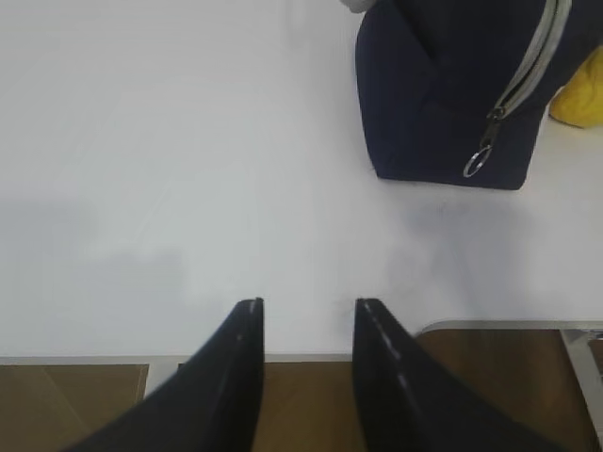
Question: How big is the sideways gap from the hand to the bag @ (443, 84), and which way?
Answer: 89 millimeters to the right or so.

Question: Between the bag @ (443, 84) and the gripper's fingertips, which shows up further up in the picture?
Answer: In the picture, the bag @ (443, 84) appears further up.

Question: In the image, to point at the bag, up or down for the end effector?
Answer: Nudge it up.

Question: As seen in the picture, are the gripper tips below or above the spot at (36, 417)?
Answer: The gripper tips appear above the spot at (36, 417) in the picture.

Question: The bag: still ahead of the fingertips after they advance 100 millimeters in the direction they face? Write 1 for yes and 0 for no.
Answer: 1

